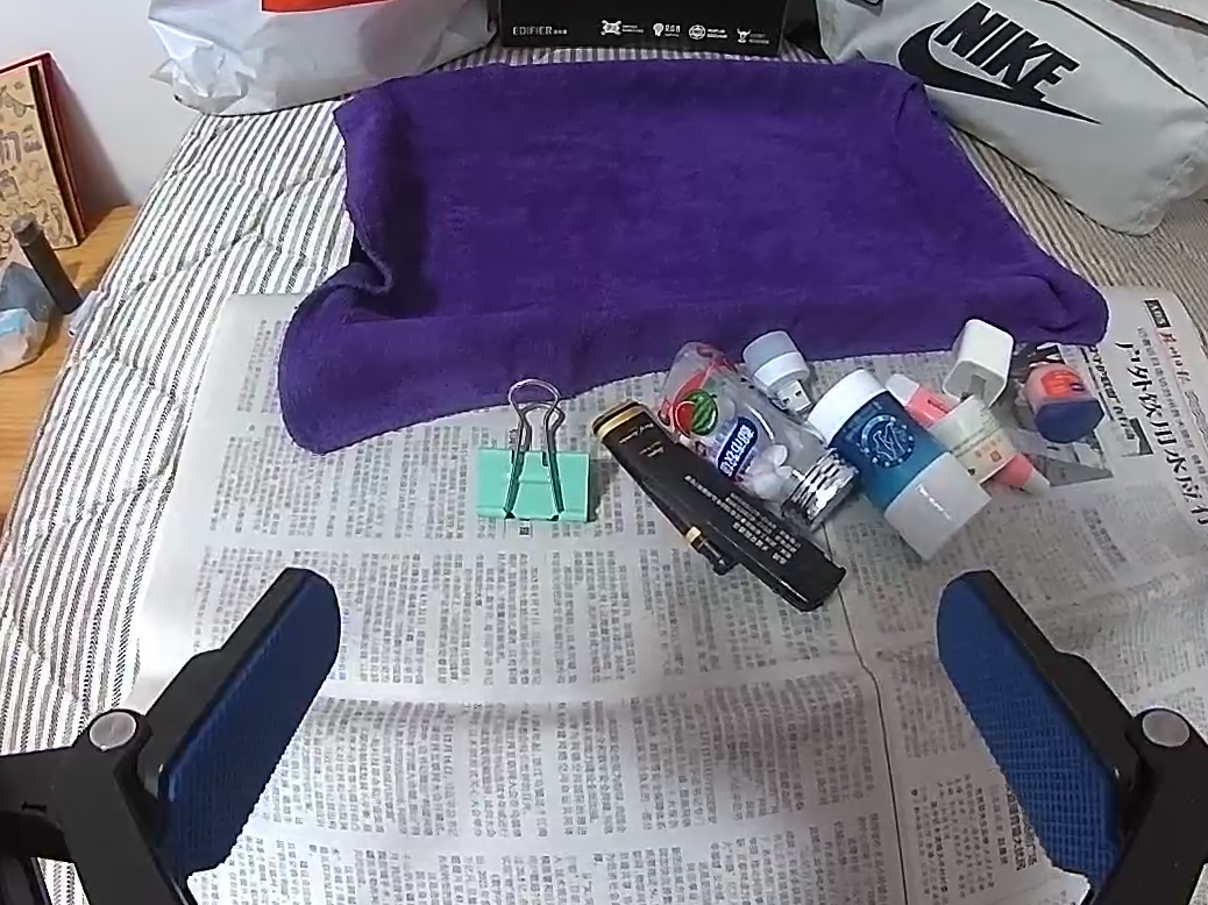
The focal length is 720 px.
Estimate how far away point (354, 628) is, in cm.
22.7
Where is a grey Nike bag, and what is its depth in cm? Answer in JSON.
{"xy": [1072, 77], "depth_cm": 36.8}
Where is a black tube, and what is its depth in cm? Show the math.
Position in the image: (717, 525)
Opposite edges: (687, 543), (734, 483)
Size in the image = sqrt((734 - 687)**2 + (543 - 483)**2) = 76 px
Actual size ~ 2.8 cm
Depth = focal length * actual size / size in the image = 720 * 2.8 / 76 = 26.5 cm
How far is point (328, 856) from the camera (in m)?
0.174
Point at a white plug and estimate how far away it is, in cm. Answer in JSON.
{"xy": [981, 358], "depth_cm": 29.6}
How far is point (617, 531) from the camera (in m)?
0.265
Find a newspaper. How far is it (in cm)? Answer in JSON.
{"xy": [537, 728], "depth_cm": 20.5}
